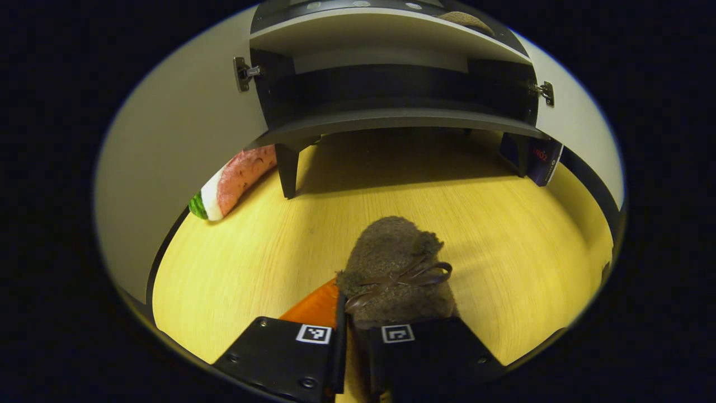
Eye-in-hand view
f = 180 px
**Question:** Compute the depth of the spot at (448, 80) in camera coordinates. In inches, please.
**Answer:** 13.2 inches.

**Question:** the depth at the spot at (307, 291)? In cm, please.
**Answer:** I'd say 16.3 centimetres.

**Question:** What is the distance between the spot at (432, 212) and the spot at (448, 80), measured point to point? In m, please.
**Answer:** Roughly 0.443 metres.

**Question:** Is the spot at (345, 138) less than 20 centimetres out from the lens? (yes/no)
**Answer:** No.

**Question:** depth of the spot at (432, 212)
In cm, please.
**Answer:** Estimated at 22.7 centimetres.

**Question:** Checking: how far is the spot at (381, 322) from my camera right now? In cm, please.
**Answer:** Roughly 7.8 centimetres from the viewpoint.

